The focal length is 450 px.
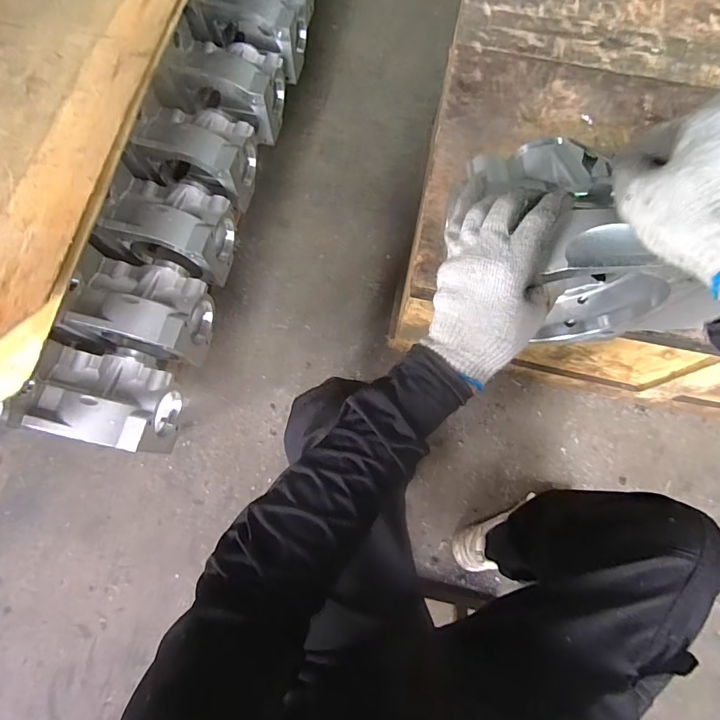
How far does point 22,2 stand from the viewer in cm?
60.7

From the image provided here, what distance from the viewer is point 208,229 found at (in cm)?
75.7

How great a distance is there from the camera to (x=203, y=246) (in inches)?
29.55

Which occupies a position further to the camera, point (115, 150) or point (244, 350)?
point (244, 350)

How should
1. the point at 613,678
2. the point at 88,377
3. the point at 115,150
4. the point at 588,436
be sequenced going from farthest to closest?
the point at 588,436 > the point at 88,377 > the point at 115,150 > the point at 613,678

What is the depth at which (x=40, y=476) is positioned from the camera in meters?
0.947

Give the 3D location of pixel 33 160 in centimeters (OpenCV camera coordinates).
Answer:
(-39.5, -24.2, 55.0)

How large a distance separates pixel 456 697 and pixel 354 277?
810 mm

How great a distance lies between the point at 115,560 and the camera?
898mm

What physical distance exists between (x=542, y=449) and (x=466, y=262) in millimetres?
760

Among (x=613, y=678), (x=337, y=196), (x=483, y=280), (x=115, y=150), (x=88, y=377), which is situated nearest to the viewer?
(x=483, y=280)

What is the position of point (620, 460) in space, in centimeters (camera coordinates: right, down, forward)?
(55.6, 21.5, 96.8)

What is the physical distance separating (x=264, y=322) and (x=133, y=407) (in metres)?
0.411

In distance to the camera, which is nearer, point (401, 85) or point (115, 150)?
point (115, 150)

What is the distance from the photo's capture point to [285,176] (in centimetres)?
113.2

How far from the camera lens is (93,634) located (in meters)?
0.843

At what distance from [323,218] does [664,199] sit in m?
0.932

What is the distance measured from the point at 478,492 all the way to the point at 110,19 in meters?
0.990

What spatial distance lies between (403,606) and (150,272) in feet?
2.045

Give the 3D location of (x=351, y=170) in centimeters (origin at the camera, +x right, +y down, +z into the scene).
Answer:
(-2.1, -47.7, 114.4)

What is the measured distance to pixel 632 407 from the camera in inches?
39.41

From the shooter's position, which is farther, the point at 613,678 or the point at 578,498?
the point at 578,498

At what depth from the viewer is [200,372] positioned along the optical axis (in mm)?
1005
